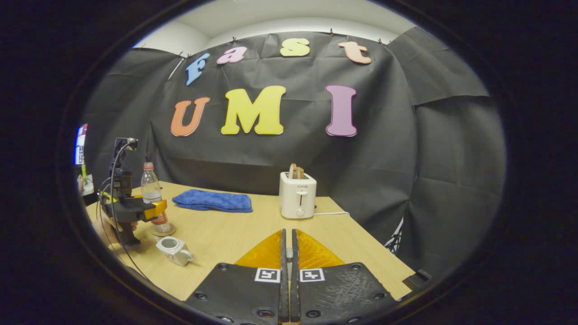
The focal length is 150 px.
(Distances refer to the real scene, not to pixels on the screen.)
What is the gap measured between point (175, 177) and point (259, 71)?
0.98 meters

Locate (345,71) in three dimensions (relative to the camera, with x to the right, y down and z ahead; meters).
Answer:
(0.321, -0.619, 0.634)

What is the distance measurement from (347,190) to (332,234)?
0.36 metres

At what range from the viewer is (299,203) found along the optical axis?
0.50 m

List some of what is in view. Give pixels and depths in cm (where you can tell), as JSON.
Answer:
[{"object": "small white teapot", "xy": [174, 249]}, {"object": "white toaster", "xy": [297, 195], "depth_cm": 49.7}, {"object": "wooden table", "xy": [235, 234], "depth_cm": 37.6}, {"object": "coaster", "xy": [163, 234]}, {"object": "folded blue cloth", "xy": [212, 201], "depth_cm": 55.6}]

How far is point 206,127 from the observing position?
0.75 metres

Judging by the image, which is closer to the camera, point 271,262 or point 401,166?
point 271,262

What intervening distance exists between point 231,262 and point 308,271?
296mm

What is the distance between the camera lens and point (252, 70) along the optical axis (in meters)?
0.73

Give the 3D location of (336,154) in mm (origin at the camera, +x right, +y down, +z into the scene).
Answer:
(229, -59, 687)

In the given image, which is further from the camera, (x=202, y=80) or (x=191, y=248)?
(x=202, y=80)

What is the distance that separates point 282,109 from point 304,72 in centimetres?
31.4

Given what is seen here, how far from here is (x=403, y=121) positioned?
22.62 inches

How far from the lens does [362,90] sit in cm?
61.0

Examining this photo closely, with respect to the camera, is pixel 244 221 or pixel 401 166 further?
pixel 401 166

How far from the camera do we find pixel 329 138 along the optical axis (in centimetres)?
67.7

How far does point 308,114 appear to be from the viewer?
684mm

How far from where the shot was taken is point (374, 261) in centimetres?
23.4
